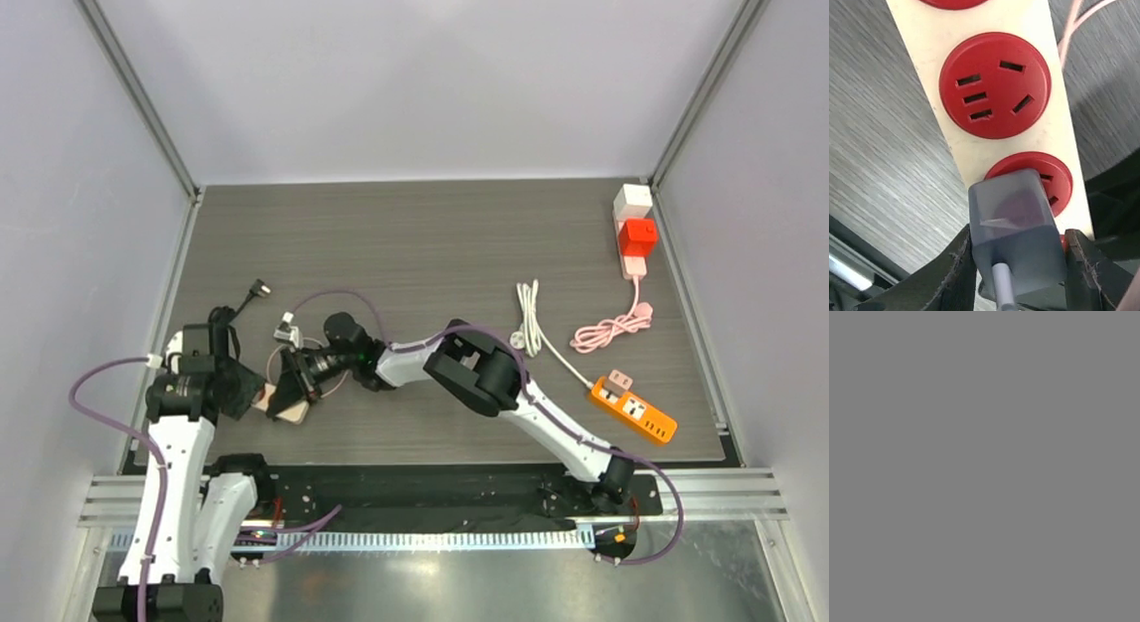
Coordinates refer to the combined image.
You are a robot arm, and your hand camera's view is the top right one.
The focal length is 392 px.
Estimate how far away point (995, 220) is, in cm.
12.6
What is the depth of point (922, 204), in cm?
24.8
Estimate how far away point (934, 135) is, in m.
0.232
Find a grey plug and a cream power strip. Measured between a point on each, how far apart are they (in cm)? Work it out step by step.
Grey plug: at (1014, 229), depth ≈ 12.1 cm
Cream power strip: at (914, 20), depth ≈ 11.2 cm
Difference in the image plane ≈ 6.7 cm
Depth difference = 12.1 - 11.2 = 0.9 cm
Straight-line distance = √(difference in the image plane² + depth difference²) = √(6.7² + 0.9²) = 6.8 cm
